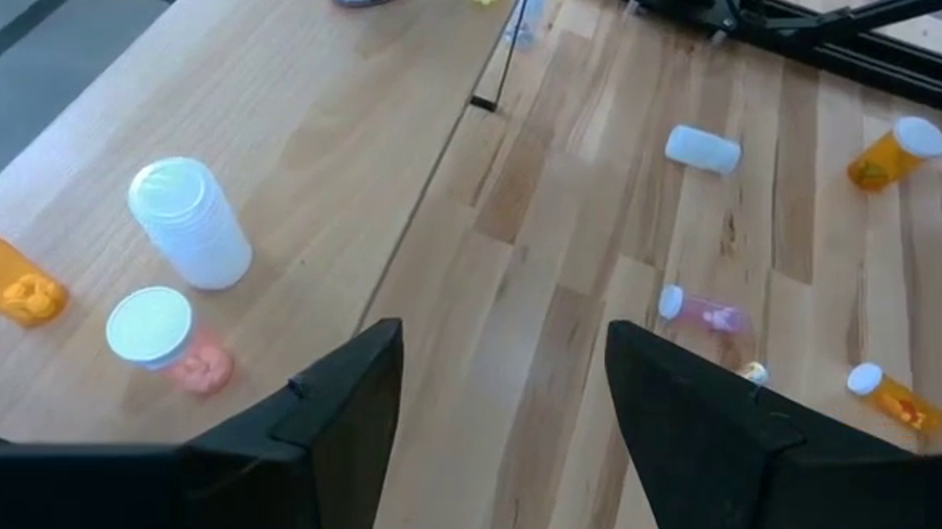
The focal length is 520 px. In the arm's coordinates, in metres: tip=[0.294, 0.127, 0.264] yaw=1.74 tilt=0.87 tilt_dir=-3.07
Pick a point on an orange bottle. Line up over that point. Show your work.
Orange bottle: at (882, 392)
Going straight down, the gripper lands at: (437, 484)
Offset right in the picture ≈ 0.351 m
Offset up in the picture ≈ 0.069 m
Picture right, in the arm's axes = (cos(yaw), sin(yaw)) = (cos(1.74), sin(1.74)) = (-0.168, 0.986)
Picture up, in the arm's axes = (-sin(yaw), cos(yaw)) = (-0.986, -0.168)
Move = offset right × picture right + offset up × picture up = 0.351 × (-0.168, 0.986) + 0.069 × (-0.986, -0.168) = (-0.127, 0.334) m
Goal = tip + move = (0.294, 0.127) + (-0.127, 0.334) = (0.167, 0.461) m
Length of the move = √((-0.127)² + 0.334²) = 0.357 m
Lined up already (within 0.02 m)? 0.357 ≥ 0.02, so no
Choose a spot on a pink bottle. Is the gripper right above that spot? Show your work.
Pink bottle: at (722, 317)
Going straight down, the gripper lands at: (437, 484)
Offset right in the picture ≈ 0.230 m
Offset up in the picture ≈ 0.128 m
Picture right, in the arm's axes = (cos(yaw), sin(yaw)) = (cos(1.74), sin(1.74)) = (-0.168, 0.986)
Picture up, in the arm's axes = (-sin(yaw), cos(yaw)) = (-0.986, -0.168)
Move = offset right × picture right + offset up × picture up = 0.230 × (-0.168, 0.986) + 0.128 × (-0.986, -0.168) = (-0.165, 0.205) m
Goal = tip + move = (0.294, 0.127) + (-0.165, 0.205) = (0.129, 0.332) m
Length of the move = √((-0.165)² + 0.205²) = 0.263 m
Lined up (within 0.02 m)? 0.263 ≥ 0.02, so no
